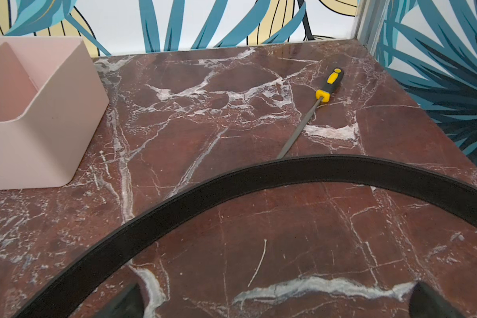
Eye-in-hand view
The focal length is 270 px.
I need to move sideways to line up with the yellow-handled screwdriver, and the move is 6 centimeters right.
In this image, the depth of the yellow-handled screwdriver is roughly 32 centimeters.
